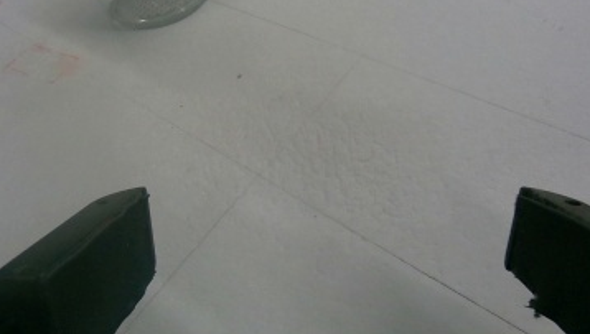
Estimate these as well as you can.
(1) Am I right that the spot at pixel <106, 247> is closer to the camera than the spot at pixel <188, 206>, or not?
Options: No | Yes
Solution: Yes
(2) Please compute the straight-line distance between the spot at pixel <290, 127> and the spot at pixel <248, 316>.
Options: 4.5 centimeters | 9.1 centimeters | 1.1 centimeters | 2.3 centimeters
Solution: 9.1 centimeters
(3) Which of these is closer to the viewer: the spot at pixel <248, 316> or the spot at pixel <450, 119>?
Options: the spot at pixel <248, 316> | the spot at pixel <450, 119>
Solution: the spot at pixel <248, 316>
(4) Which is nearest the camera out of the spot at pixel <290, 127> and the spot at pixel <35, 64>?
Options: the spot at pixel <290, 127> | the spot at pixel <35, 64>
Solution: the spot at pixel <290, 127>
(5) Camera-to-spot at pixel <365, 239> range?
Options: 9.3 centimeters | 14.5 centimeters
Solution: 14.5 centimeters
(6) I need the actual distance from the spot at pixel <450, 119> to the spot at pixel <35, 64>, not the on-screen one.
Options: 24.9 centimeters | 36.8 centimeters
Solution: 24.9 centimeters
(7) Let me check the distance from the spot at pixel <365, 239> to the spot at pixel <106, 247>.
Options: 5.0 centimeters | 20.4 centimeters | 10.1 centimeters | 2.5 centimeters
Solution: 10.1 centimeters
